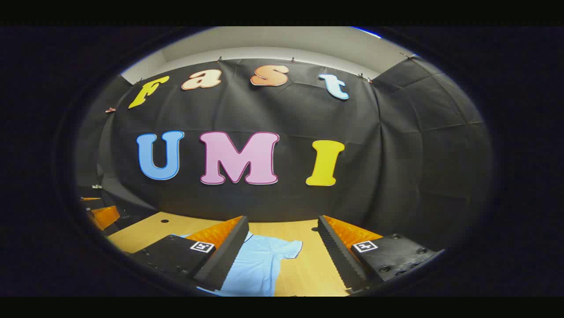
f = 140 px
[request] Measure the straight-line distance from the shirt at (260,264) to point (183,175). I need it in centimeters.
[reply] It's about 57.1 centimeters.
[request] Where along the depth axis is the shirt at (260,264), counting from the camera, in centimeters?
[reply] About 37.6 centimeters from the camera.
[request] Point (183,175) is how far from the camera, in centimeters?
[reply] Close to 57.2 centimeters.
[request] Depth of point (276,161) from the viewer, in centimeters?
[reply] The camera is 65.4 centimeters from point (276,161).
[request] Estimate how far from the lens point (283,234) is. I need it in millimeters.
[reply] The camera is 639 millimeters from point (283,234).
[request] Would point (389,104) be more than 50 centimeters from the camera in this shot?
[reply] yes
